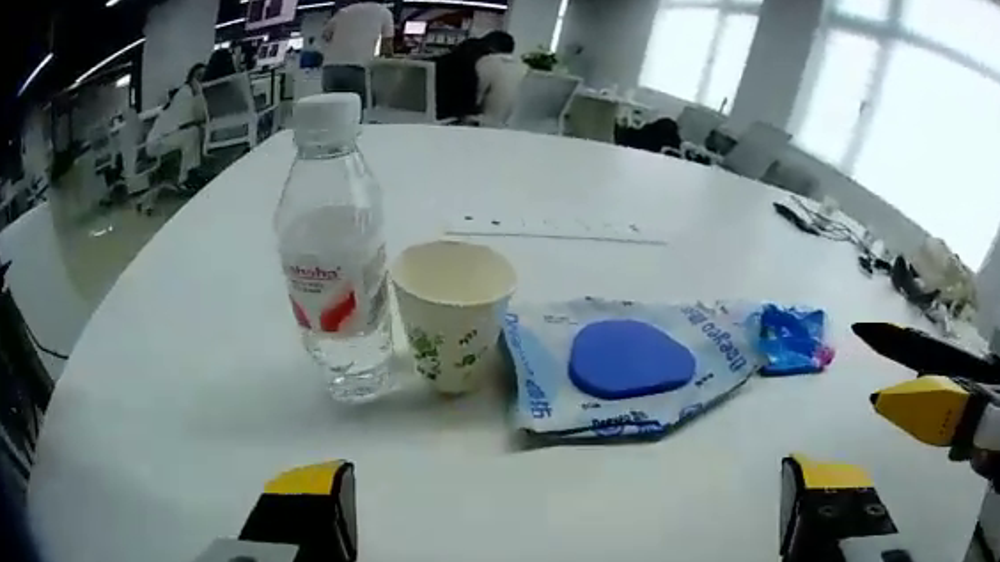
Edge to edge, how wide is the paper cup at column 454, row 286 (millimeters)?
62 mm
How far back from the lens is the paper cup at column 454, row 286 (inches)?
8.9 in
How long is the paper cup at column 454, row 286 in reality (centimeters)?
8.6 cm
